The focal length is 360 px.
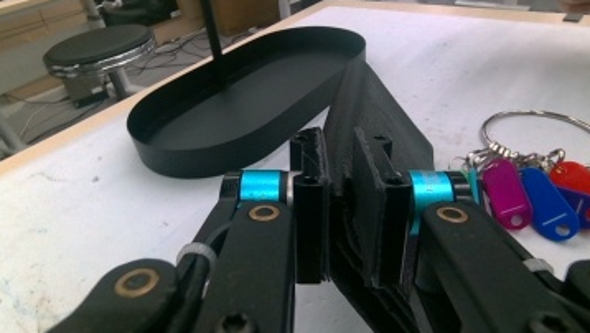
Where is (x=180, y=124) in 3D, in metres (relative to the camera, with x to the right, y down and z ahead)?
(-0.118, -0.043, 0.371)

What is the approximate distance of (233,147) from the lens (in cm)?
28.7

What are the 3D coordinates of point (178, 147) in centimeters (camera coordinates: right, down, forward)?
(-10.9, -1.8, 33.8)

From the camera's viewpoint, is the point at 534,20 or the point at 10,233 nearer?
the point at 10,233

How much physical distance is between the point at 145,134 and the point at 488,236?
13.70 inches

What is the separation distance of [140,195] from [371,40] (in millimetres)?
368

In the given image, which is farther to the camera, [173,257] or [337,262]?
[173,257]

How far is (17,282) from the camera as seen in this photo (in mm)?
239

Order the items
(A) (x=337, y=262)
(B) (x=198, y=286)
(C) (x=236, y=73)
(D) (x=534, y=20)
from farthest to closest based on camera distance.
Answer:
(D) (x=534, y=20) > (C) (x=236, y=73) > (A) (x=337, y=262) > (B) (x=198, y=286)

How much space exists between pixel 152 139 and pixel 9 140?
1535 mm

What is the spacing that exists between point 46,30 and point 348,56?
5.911 ft

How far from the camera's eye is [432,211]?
0.073m

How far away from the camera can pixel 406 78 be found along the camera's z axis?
393 millimetres

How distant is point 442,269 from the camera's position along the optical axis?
0.064 meters

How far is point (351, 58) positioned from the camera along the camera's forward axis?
443mm

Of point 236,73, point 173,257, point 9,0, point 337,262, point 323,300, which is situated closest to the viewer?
point 337,262

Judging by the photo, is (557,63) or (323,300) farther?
(557,63)

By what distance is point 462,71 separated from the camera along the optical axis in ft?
1.273

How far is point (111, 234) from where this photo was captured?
0.262 meters

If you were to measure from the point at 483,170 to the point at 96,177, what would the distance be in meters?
0.314

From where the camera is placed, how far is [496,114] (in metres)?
0.312

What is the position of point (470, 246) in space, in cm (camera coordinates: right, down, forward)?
(3.1, 1.4, 6.2)

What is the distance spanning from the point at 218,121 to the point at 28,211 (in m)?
0.176
